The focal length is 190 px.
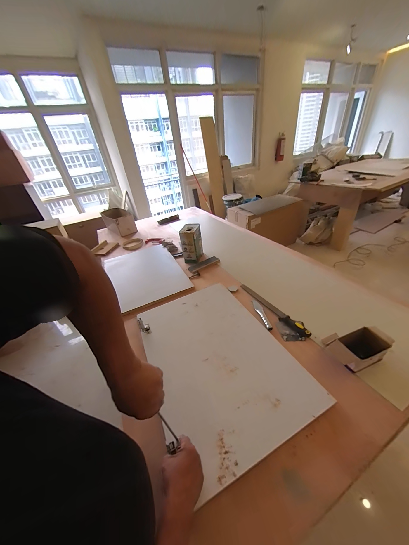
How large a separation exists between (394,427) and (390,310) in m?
0.881

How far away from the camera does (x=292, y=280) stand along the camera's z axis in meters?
1.354

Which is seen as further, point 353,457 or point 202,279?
point 202,279

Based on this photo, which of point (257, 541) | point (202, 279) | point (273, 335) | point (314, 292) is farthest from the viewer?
point (314, 292)

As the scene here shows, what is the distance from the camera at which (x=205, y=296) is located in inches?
39.32

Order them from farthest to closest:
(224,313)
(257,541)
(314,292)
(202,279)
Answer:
(314,292), (202,279), (224,313), (257,541)

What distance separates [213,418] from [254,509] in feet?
0.618

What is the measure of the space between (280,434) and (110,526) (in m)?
0.420

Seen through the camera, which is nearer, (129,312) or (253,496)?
(253,496)

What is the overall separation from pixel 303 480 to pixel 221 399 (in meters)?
0.252

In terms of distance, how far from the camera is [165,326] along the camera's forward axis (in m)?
0.859

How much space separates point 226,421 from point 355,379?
43.9 cm

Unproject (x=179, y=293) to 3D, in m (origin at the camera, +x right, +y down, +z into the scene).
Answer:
(-0.140, 0.117, 1.080)

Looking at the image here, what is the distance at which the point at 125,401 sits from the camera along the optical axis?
0.364m

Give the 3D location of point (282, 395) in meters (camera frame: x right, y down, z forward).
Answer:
(0.236, 0.375, 0.578)

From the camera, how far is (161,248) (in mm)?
1556

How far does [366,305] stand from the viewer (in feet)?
4.056

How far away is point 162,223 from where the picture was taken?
2.208 m

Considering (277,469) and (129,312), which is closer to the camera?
(277,469)

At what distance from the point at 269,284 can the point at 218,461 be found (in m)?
1.102

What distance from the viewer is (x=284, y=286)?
1.363 meters

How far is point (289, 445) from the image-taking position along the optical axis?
0.502 m

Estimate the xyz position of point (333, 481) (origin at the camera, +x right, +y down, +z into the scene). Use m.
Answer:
(0.300, 0.485, 0.441)
